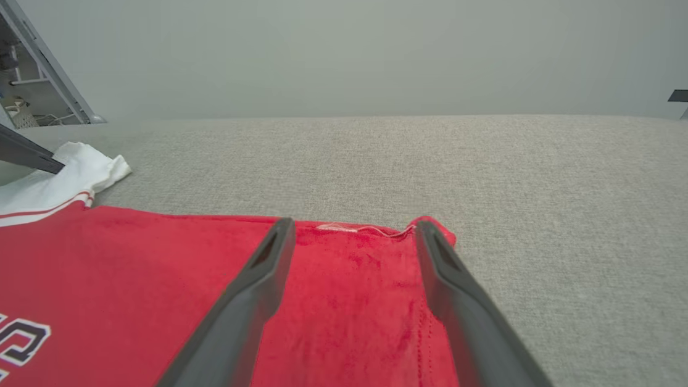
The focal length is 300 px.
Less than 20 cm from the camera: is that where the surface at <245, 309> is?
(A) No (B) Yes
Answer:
(B) Yes
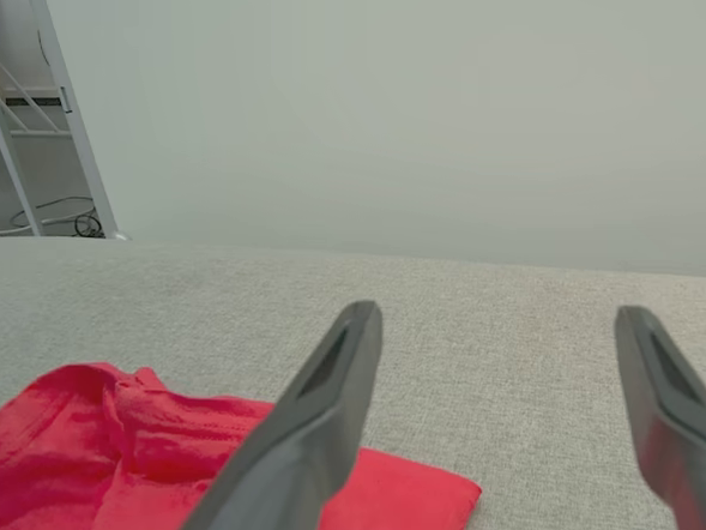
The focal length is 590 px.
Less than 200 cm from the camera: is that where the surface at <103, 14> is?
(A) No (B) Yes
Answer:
(B) Yes
